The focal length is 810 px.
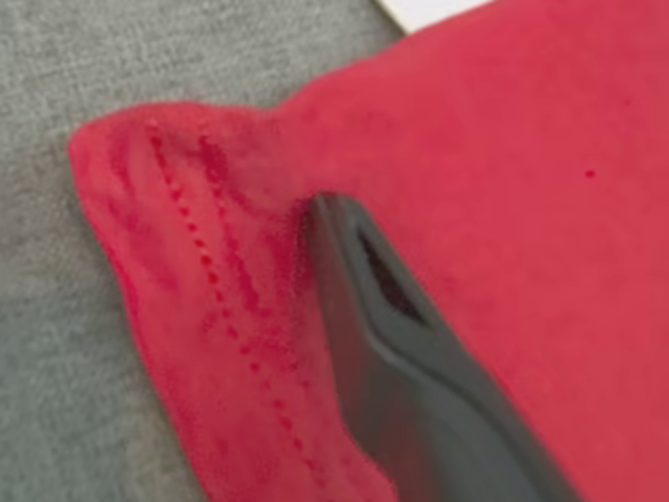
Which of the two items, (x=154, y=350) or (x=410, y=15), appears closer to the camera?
(x=154, y=350)

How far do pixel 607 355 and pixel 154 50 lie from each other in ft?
0.25

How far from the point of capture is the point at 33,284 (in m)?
0.09

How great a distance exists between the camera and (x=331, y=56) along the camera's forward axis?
0.12 metres

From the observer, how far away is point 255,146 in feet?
0.35

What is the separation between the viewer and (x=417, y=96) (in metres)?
0.12

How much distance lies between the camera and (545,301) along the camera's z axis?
124mm

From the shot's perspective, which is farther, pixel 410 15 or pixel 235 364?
pixel 410 15

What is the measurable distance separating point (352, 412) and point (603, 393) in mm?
49

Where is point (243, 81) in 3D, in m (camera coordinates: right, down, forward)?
(-0.012, -0.023, 0.110)

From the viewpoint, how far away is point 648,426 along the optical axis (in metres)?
0.13

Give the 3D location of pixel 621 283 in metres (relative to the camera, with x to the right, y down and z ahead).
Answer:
(0.040, 0.004, 0.131)

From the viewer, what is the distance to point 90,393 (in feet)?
0.30

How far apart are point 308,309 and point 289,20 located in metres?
0.04

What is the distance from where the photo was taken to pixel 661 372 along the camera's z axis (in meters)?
0.13

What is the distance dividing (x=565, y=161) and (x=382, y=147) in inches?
1.22

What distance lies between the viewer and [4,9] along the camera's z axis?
0.10 metres

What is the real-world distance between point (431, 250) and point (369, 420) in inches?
1.40

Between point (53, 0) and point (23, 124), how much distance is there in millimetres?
18

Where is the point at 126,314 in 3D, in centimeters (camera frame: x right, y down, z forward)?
(-2.4, 0.8, 9.5)
